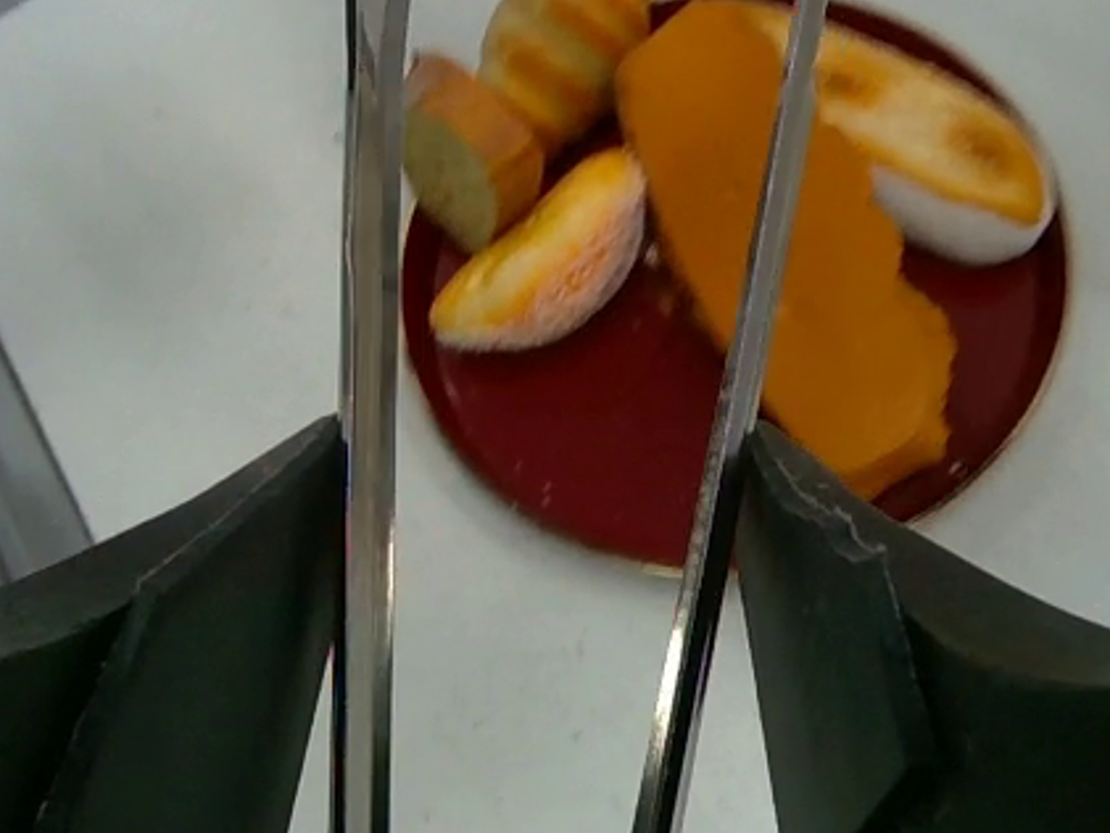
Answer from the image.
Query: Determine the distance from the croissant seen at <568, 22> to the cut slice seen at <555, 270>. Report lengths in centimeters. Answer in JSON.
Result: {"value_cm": 12.3}
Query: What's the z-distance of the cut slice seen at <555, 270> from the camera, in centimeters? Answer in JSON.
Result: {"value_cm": 44.0}
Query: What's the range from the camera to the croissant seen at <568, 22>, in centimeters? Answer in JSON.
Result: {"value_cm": 47.8}
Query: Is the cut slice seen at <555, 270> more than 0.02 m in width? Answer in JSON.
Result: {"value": true}
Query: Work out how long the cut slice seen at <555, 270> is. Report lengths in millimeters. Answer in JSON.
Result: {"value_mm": 108}
